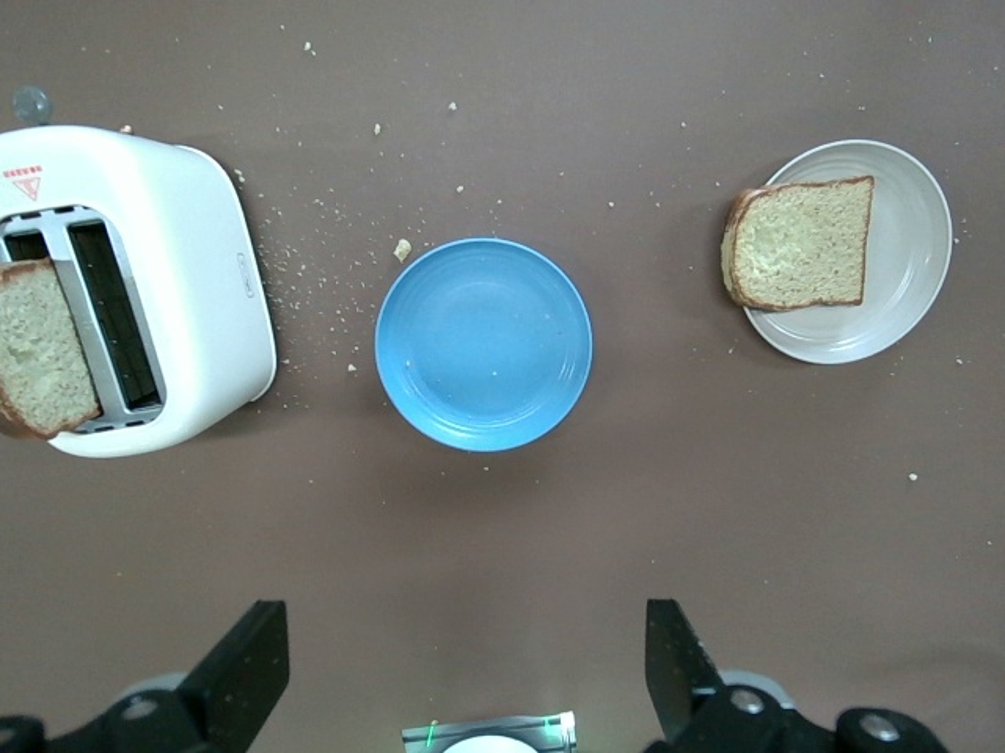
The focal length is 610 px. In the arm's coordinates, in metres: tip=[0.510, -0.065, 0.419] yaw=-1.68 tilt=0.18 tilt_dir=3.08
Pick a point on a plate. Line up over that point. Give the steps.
Plate: pixel (482, 322)
Going straight down, the gripper lands at: (491, 328)
Gap right in the image ≈ -0.008 m
Gap up in the image ≈ 0.006 m
Image right, in the arm's axes = (cos(yaw), sin(yaw)) = (cos(-1.68), sin(-1.68)) = (-0.109, -0.994)
Image up, in the arm's axes = (-sin(yaw), cos(yaw)) = (0.994, -0.109)
Move = gap right · image right + gap up · image up = -0.008 · (-0.109, -0.994) + 0.006 · (0.994, -0.109) = (0.007, 0.007) m
Goal = tip + move = (0.510, -0.065) + (0.007, 0.007) = (0.517, -0.058) m
Distance to move = √(0.007² + 0.007²) = 0.010 m
Lined up to begin with (within 0.02 m)? 0.010 < 0.02, so yes
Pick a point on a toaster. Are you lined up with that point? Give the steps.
Toaster: pixel (137, 223)
Going straight down, the gripper lands at: (491, 328)
Gap right in the image ≈ -0.225 m
Gap up in the image ≈ 0.104 m
Image right, in the arm's axes = (cos(yaw), sin(yaw)) = (cos(-1.68), sin(-1.68)) = (-0.109, -0.994)
Image up, in the arm's axes = (-sin(yaw), cos(yaw)) = (0.994, -0.109)
Move = gap right · image right + gap up · image up = -0.225 · (-0.109, -0.994) + 0.104 · (0.994, -0.109) = (0.128, 0.212) m
Goal = tip + move = (0.510, -0.065) + (0.128, 0.212) = (0.638, 0.147) m
Distance to move = √(0.128² + 0.212²) = 0.248 m
Lined up (within 0.02 m)? 0.248 ≥ 0.02, so no
